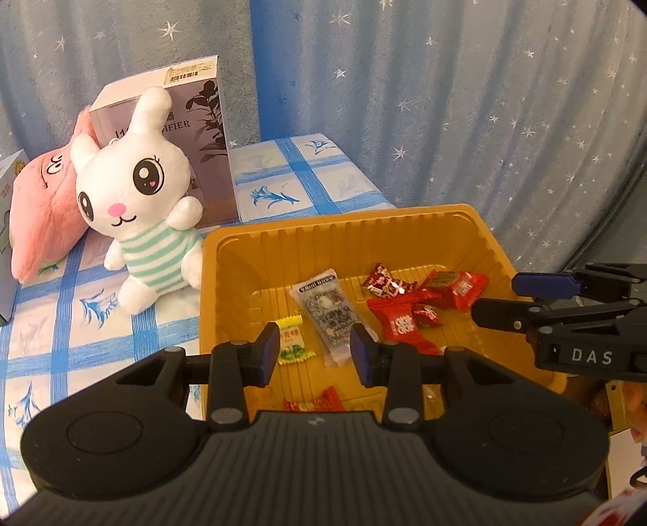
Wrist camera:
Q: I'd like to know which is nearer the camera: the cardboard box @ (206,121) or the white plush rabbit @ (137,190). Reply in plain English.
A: The white plush rabbit, by the look of it.
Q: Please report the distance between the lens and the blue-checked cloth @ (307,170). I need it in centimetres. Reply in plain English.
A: Maybe 44.3 cm.
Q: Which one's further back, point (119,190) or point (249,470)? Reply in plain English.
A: Looks like point (119,190).
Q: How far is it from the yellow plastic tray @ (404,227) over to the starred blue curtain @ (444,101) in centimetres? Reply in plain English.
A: I'd say 34.9 cm.
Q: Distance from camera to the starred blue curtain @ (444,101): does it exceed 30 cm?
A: Yes
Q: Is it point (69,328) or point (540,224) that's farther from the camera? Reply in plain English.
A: The farther one is point (540,224).
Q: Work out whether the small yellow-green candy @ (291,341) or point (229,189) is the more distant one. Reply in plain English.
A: I think point (229,189).
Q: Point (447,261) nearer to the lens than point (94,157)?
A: No
